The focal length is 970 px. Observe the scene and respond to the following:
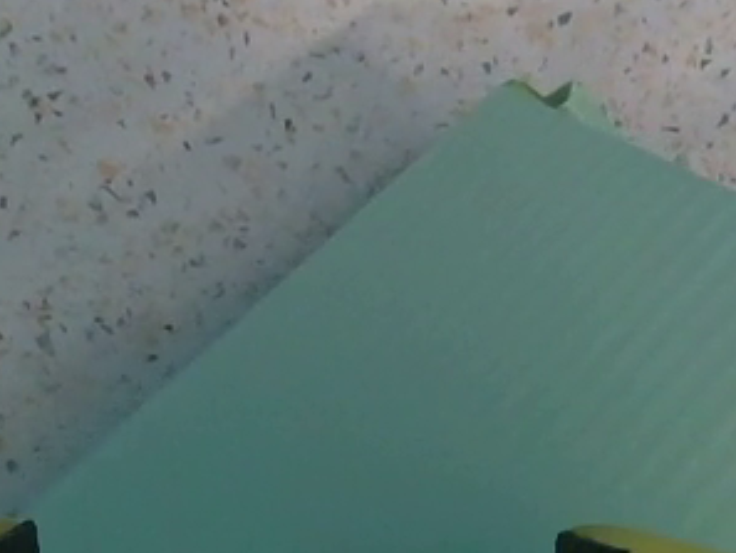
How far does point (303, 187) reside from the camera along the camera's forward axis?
0.189m

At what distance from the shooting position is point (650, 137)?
209mm

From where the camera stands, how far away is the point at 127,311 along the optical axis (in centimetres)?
17.8

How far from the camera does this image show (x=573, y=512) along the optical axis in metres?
0.123

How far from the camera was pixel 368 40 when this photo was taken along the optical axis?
19.5cm

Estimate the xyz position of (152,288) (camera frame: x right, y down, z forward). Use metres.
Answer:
(-0.041, 0.002, 0.180)

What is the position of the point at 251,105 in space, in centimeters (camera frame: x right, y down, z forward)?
(-2.3, -3.4, 18.8)

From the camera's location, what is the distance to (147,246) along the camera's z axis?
7.10 inches

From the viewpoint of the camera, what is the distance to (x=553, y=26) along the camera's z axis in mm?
206

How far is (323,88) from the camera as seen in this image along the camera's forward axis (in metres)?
0.192

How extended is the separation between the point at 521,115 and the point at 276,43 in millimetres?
56

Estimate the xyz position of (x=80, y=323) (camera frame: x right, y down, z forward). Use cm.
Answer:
(-5.3, 0.9, 17.6)

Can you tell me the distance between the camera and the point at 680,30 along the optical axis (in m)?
0.214

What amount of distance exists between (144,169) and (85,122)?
1.4cm

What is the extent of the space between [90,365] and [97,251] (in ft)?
0.070
